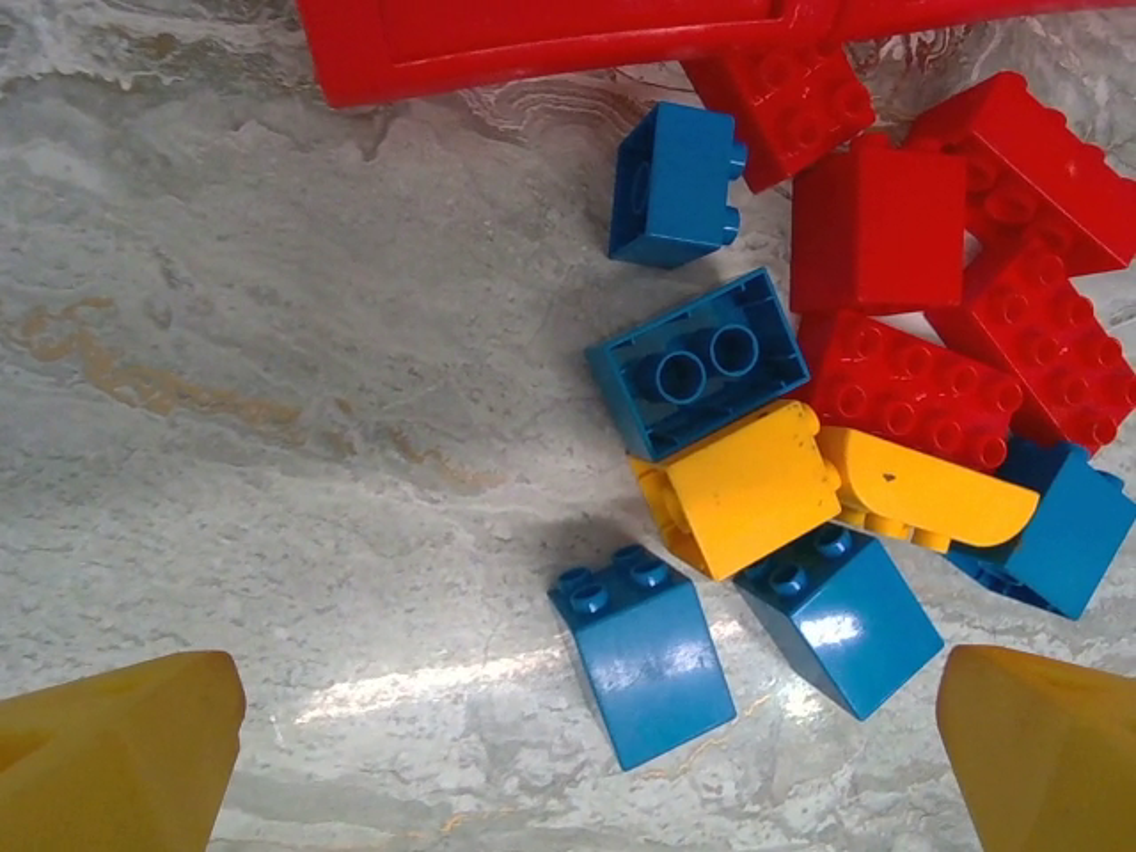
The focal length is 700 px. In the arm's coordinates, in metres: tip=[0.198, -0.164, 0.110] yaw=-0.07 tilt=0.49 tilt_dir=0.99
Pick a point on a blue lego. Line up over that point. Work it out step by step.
Blue lego: at (632, 616)
Where the gripper would land: (495, 550)
Offset right in the picture ≈ 0.028 m
Offset up in the picture ≈ -0.011 m
Picture right, in the arm's axes = (cos(yaw), sin(yaw)) = (cos(-0.07), sin(-0.07)) = (0.998, -0.070)
Picture up, in the arm's axes = (-sin(yaw), cos(yaw)) = (0.070, 0.998)
Move = offset right × picture right + offset up × picture up = 0.028 × (0.998, -0.070) + (-0.011) × (0.070, 0.998) = (0.027, -0.013) m
Goal = tip + move = (0.198, -0.164) + (0.027, -0.013) = (0.225, -0.177) m
Length of the move = √(0.027² + (-0.013)²) = 0.030 m
Lined up to begin with (within 0.02 m)? 0.030 ≥ 0.02, so no
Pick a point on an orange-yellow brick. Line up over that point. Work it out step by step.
Orange-yellow brick: at (732, 497)
Where the gripper would land: (495, 550)
Offset right in the picture ≈ 0.053 m
Offset up in the picture ≈ 0.017 m
Picture right, in the arm's axes = (cos(yaw), sin(yaw)) = (cos(-0.07), sin(-0.07)) = (0.998, -0.070)
Picture up, in the arm's axes = (-sin(yaw), cos(yaw)) = (0.070, 0.998)
Move = offset right × picture right + offset up × picture up = 0.053 × (0.998, -0.070) + 0.017 × (0.070, 0.998) = (0.054, 0.013) m
Goal = tip + move = (0.198, -0.164) + (0.054, 0.013) = (0.252, -0.151) m
Length of the move = √(0.054² + 0.013²) = 0.056 m
Lined up to begin with (within 0.02 m)? 0.056 ≥ 0.02, so no
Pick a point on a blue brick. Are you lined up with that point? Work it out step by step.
Blue brick: at (829, 595)
Where the gripper would land: (495, 550)
Offset right in the picture ≈ 0.081 m
Offset up in the picture ≈ -0.009 m
Picture right, in the arm's axes = (cos(yaw), sin(yaw)) = (cos(-0.07), sin(-0.07)) = (0.998, -0.070)
Picture up, in the arm's axes = (-sin(yaw), cos(yaw)) = (0.070, 0.998)
Move = offset right × picture right + offset up × picture up = 0.081 × (0.998, -0.070) + (-0.009) × (0.070, 0.998) = (0.080, -0.015) m
Goal = tip + move = (0.198, -0.164) + (0.080, -0.015) = (0.278, -0.179) m
Length of the move = √(0.080² + (-0.015)²) = 0.081 m
Lined up (within 0.02 m)? 0.081 ≥ 0.02, so no
